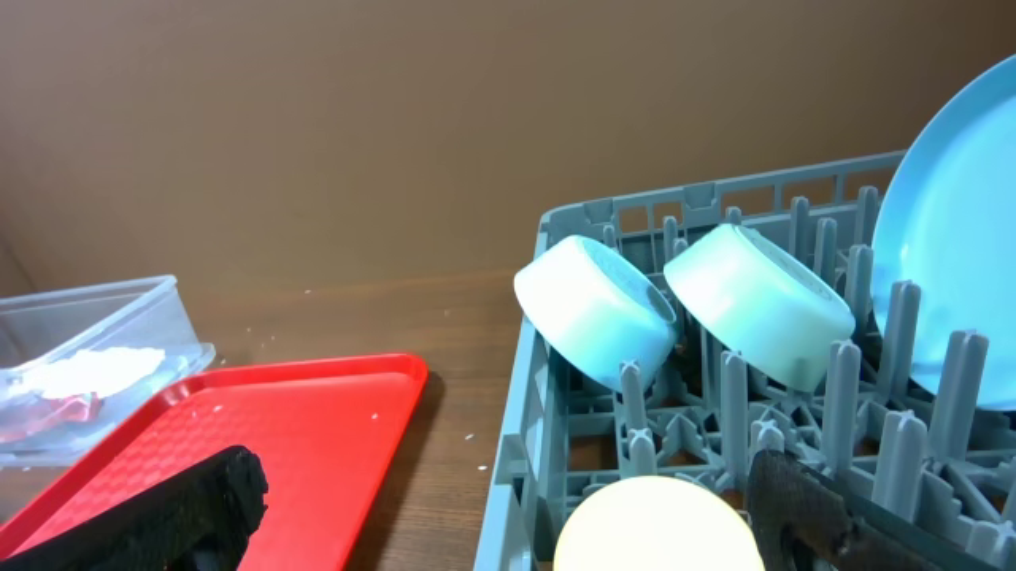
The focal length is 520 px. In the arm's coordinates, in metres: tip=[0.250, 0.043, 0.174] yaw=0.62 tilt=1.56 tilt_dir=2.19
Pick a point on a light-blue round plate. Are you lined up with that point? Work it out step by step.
Light-blue round plate: at (946, 216)
Going straight down, the gripper lands: below the image
Gap right in the image ≈ 0.270 m
Gap up in the image ≈ 0.241 m
Image right, in the arm's axes = (cos(yaw), sin(yaw)) = (cos(0.62), sin(0.62)) = (0.814, 0.581)
Image up, in the arm's axes = (-sin(yaw), cos(yaw)) = (-0.581, 0.814)
Move = gap right · image right + gap up · image up = 0.270 · (0.814, 0.581) + 0.241 · (-0.581, 0.814) = (0.080, 0.353) m
New position = tip + move = (0.250, 0.043) + (0.080, 0.353) = (0.330, 0.396) m
Length of the move = √(0.080² + 0.353²) = 0.362 m
Lined up (within 0.02 m)? 0.362 ≥ 0.02, so no
